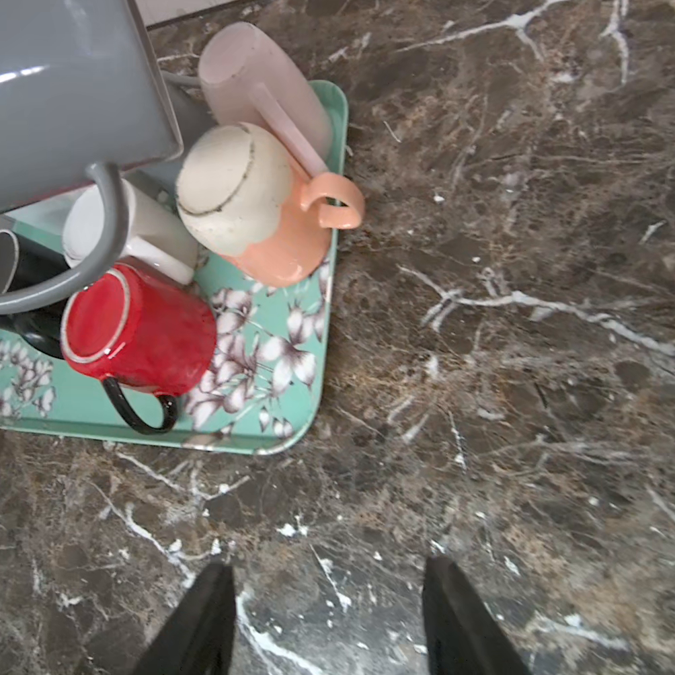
### If you stood beside the camera facing the same way as the lens, which side is the red mug on, left or right?
left

### If the camera swivels sideways, in which direction, left or right, is the red mug lost before it is ever centred?
right

